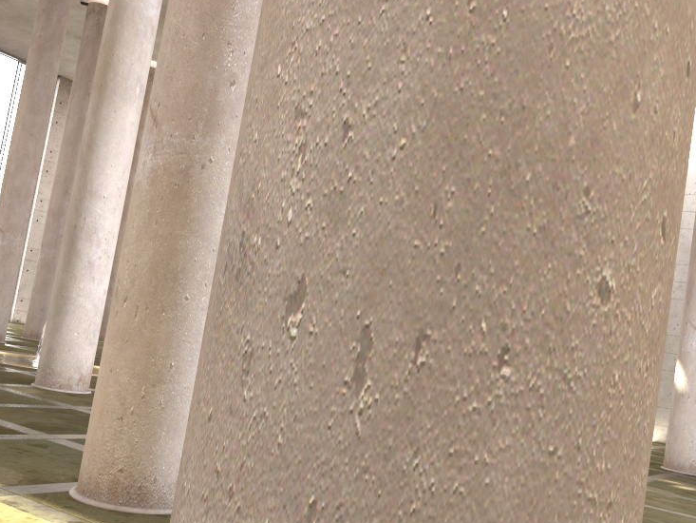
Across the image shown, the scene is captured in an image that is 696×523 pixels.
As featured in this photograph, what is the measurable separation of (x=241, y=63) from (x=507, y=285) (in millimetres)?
5393

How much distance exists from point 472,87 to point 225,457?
64 centimetres

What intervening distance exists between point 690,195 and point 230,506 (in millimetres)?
26070

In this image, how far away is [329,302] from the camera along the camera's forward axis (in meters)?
1.18

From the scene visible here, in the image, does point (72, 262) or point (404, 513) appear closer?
point (404, 513)

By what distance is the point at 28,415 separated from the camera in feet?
31.3

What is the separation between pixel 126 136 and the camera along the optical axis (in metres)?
13.0

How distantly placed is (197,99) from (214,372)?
5.02 metres

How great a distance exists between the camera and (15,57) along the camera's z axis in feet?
111

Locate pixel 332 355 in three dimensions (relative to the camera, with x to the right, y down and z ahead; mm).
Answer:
(-21, 130, 1165)

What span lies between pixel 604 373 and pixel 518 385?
0.15 meters

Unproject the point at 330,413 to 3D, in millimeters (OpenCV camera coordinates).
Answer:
(-23, 208, 1152)

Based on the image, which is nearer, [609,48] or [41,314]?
[609,48]

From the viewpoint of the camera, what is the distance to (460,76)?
46.1 inches

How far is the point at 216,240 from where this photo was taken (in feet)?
20.2

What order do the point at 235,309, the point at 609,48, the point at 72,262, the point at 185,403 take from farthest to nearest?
the point at 72,262, the point at 185,403, the point at 235,309, the point at 609,48

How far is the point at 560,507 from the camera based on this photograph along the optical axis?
115cm

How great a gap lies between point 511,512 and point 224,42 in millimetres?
5498

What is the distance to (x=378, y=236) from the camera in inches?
45.9

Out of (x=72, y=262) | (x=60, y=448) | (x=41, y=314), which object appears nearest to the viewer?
(x=60, y=448)

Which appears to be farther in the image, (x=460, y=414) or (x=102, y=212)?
(x=102, y=212)

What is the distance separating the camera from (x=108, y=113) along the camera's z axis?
12844 mm

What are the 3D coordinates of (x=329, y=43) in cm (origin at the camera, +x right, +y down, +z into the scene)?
(-3, -32, 125)
